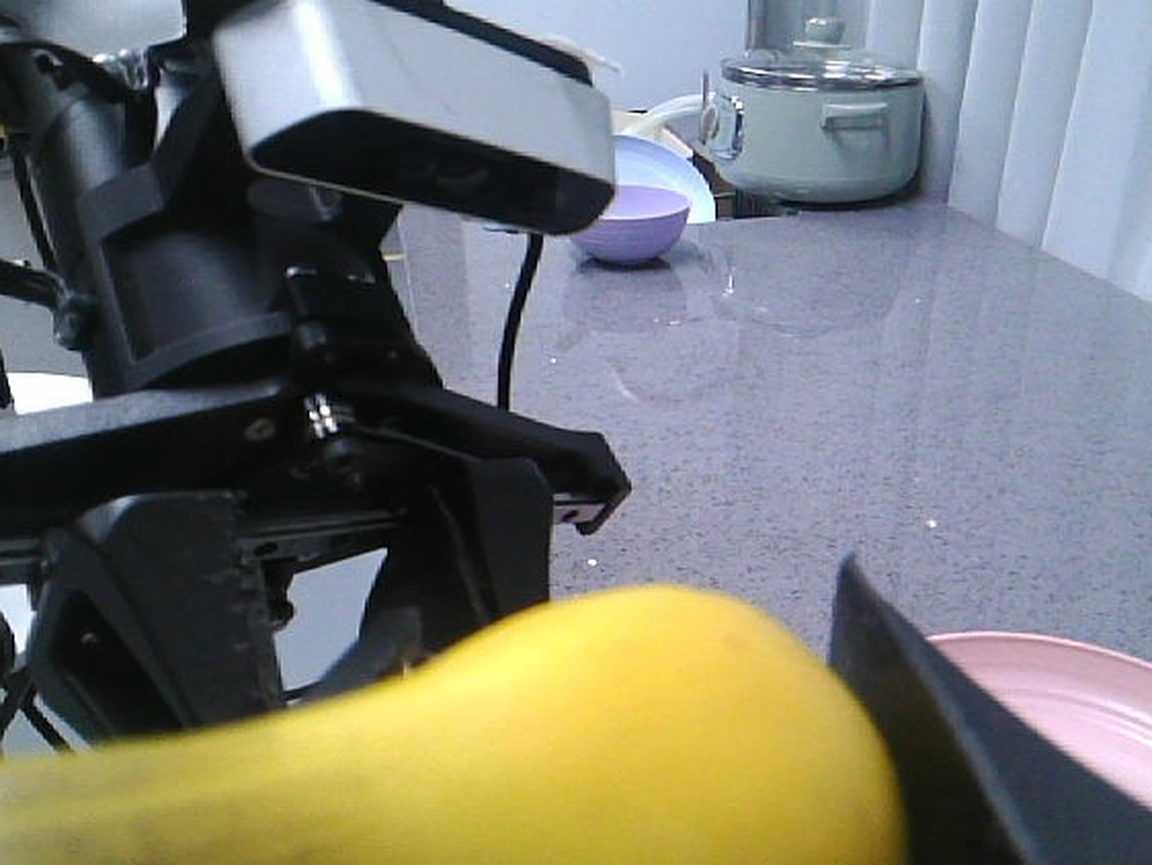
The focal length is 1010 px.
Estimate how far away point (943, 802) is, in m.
0.073
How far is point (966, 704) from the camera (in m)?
0.086
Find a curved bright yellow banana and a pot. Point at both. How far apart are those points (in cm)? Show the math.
Curved bright yellow banana: pixel (632, 753), depth ≈ 7.4 cm
Pot: pixel (814, 124), depth ≈ 116.7 cm
Gap across the image ≈ 41.5 cm
Depth gap = 116.7 - 7.4 = 109.3 cm
Distance = sqrt(gap across the image^2 + depth gap^2) = sqrt(41.5^2 + 109.3^2) = 116.9 cm
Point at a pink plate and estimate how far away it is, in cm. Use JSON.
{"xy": [1146, 728], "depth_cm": 41.4}
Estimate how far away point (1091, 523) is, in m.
0.575
